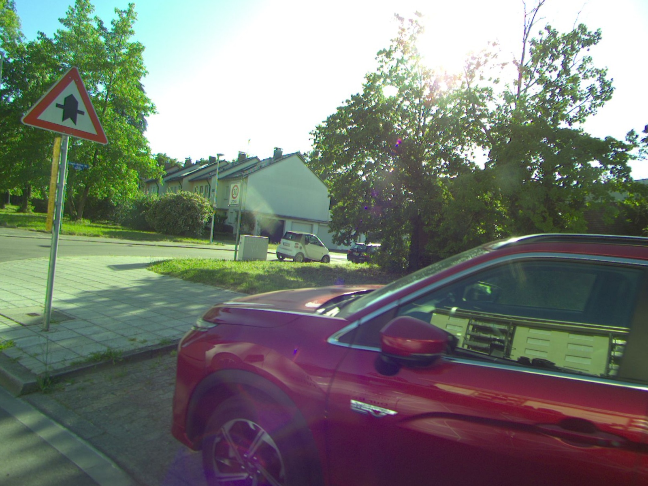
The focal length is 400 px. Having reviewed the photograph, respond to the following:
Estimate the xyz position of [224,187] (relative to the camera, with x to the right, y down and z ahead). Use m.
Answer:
(-11.35, -6.07, 46.64)

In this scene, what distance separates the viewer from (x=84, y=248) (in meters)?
15.6

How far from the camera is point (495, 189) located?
1045 centimetres

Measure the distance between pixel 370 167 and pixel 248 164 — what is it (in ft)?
122

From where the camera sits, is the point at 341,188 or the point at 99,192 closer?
the point at 341,188

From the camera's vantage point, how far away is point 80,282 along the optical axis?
7864mm

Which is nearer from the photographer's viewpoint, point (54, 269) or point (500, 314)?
point (500, 314)

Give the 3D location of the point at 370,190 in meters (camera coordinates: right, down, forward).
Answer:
(1.79, -1.90, 15.03)

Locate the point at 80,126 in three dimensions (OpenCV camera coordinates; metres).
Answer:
(-2.72, -1.26, 4.66)

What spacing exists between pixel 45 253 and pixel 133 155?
58.9 feet

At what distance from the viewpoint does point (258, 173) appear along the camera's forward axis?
4136 centimetres

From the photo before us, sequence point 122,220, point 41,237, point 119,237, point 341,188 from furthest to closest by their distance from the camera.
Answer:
point 122,220, point 119,237, point 41,237, point 341,188

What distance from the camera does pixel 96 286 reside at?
297 inches

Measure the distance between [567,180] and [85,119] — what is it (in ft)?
32.4

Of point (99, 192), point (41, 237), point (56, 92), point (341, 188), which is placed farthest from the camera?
point (99, 192)

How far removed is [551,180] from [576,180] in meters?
0.69

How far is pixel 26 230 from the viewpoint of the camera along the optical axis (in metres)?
19.8

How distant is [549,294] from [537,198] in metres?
8.99

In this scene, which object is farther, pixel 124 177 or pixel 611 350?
pixel 124 177

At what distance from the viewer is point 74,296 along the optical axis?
6599mm

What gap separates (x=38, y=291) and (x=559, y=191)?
10.9 meters

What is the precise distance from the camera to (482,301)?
5.14 ft

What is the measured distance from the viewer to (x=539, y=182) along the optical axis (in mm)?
11005
